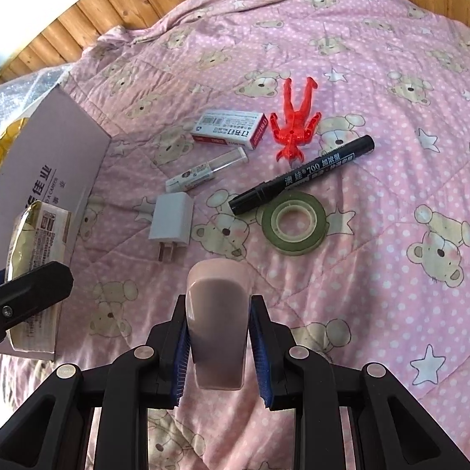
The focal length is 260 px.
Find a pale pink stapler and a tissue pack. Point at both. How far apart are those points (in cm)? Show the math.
Pale pink stapler: pixel (217, 327), depth ≈ 9.2 cm
Tissue pack: pixel (36, 260), depth ≈ 10.0 cm
Difference in the image plane ≈ 8.8 cm
Depth difference = 10.0 − 9.2 = 0.8 cm
Distance = √(difference in the image plane² + depth difference²) = √(8.8² + 0.8²) = 8.8 cm
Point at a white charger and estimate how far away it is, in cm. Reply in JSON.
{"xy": [171, 222], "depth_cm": 20.7}
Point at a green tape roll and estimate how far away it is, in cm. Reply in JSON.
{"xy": [295, 222], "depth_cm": 18.5}
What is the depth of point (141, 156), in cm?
28.8
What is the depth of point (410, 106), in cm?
18.4
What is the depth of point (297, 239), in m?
0.178
